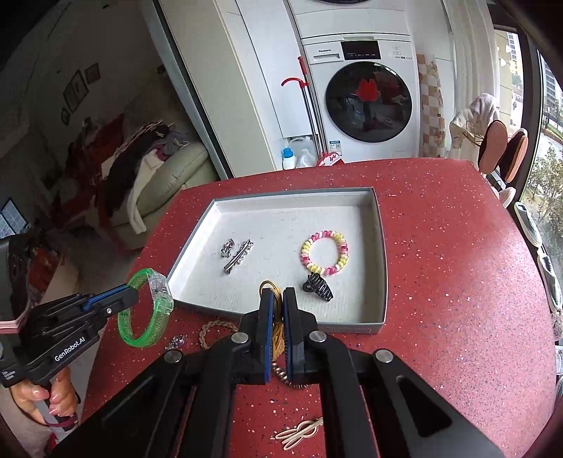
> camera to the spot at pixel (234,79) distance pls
Approximately 0.761m
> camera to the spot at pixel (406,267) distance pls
Approximately 0.238m
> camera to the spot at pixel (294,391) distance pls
Approximately 0.184m
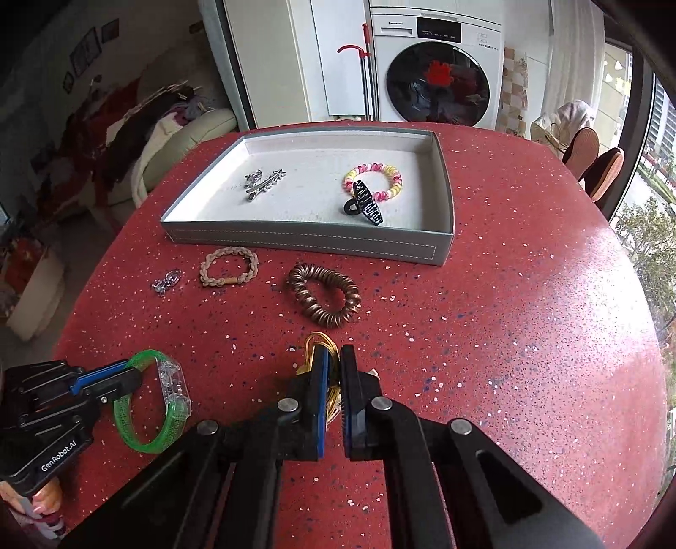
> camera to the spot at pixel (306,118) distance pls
Approximately 0.913m
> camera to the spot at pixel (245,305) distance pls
Approximately 0.200m
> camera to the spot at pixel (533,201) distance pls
Approximately 0.236m
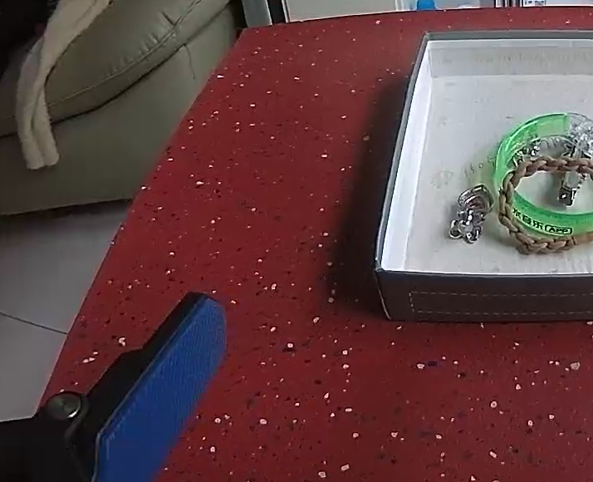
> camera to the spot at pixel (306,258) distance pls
Approximately 0.264m
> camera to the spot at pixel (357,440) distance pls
Approximately 0.190m
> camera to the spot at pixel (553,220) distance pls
Approximately 0.214m
